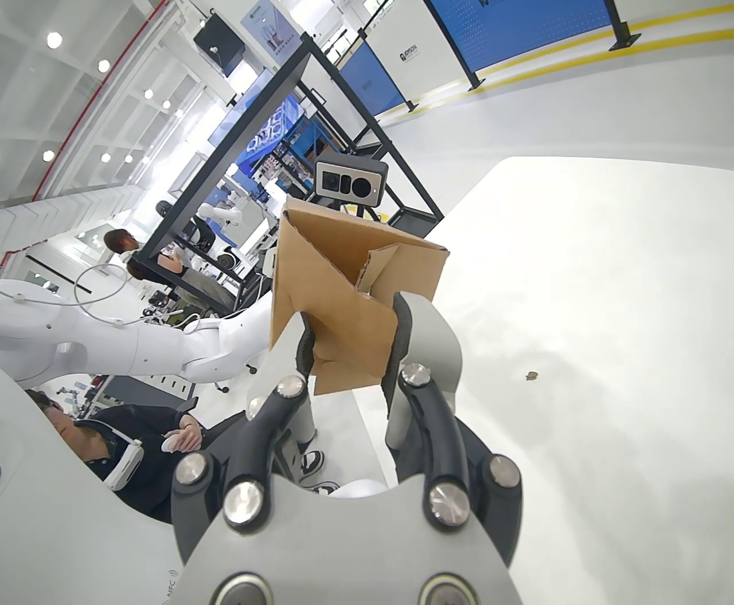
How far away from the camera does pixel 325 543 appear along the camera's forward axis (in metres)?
0.05

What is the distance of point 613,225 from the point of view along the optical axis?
0.36 metres

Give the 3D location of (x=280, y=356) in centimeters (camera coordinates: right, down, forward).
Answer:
(-2.6, 2.1, 9.6)

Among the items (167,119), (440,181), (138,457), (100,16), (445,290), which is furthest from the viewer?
(167,119)

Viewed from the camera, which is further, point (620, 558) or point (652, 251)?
point (652, 251)

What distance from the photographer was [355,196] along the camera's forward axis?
0.27 m

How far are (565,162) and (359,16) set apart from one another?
5235 millimetres

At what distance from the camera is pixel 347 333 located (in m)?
0.12

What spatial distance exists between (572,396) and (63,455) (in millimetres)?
536

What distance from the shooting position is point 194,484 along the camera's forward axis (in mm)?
64

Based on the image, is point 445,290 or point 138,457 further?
point 138,457

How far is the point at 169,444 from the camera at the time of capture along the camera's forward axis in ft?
2.82

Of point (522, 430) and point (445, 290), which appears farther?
point (445, 290)

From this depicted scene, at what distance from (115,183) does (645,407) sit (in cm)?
695.6

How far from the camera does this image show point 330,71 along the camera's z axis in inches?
27.98

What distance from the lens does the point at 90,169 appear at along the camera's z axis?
4.66 meters

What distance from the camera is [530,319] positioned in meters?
0.37

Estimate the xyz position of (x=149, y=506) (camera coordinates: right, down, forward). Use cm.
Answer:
(-66.8, 68.4, 84.8)

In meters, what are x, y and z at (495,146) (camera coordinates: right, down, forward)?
(0.817, -0.882, 1.595)

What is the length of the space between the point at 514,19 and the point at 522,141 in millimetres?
906

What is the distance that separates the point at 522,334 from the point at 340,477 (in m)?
0.99

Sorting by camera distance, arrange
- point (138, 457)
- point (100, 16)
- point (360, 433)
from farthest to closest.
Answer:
point (100, 16) > point (360, 433) > point (138, 457)

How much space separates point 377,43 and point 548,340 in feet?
10.23
